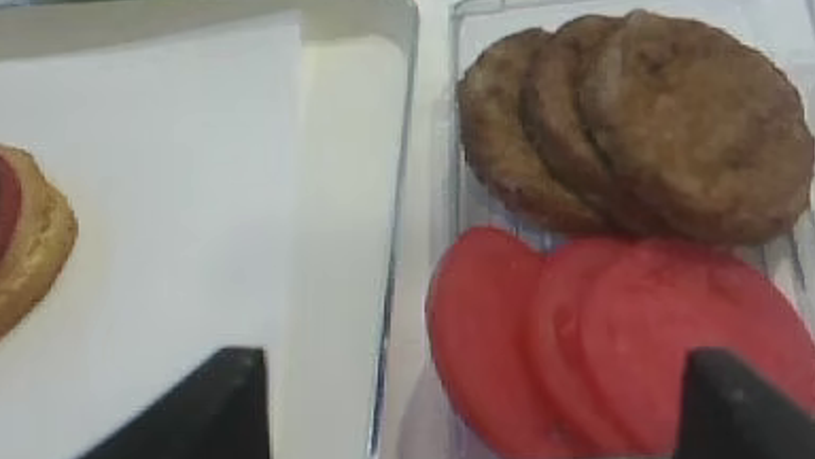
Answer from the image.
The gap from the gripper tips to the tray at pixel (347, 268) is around 275 mm.
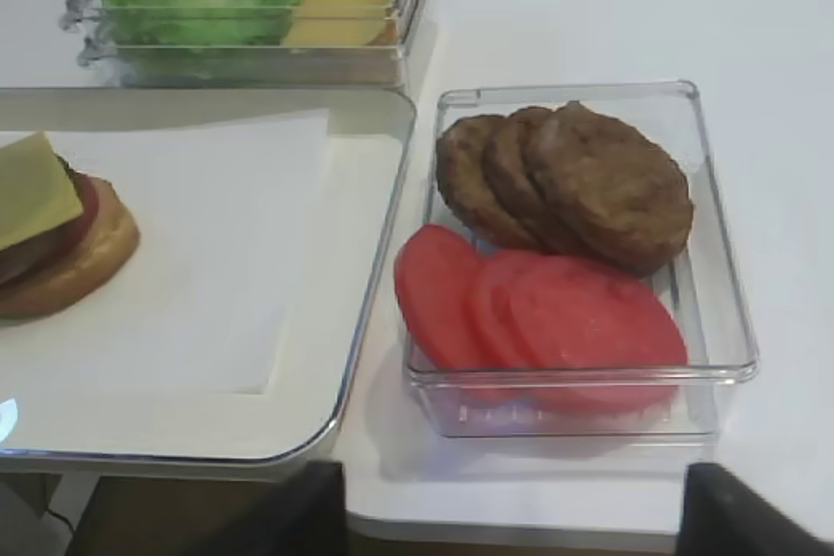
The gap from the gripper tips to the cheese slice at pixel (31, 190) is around 362 mm.
